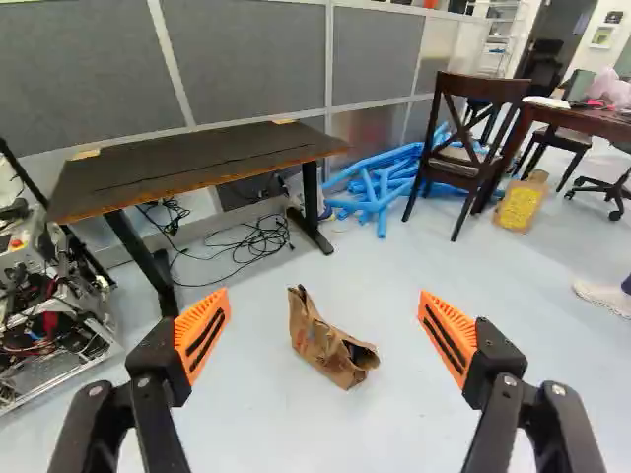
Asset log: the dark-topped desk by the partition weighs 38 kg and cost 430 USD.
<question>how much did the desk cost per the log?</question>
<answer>430 USD</answer>
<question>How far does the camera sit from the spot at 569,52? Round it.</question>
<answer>4.3m</answer>
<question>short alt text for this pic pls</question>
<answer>Gripper over an office floor</answer>
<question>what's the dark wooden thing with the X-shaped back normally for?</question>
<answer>sitting on</answer>
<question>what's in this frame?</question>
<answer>A gripper with two orange fingers faces a crumpled brown paper bag on a pale floor, with a dark desk, loose cables, blue tubes and a wooden chair behind it.</answer>
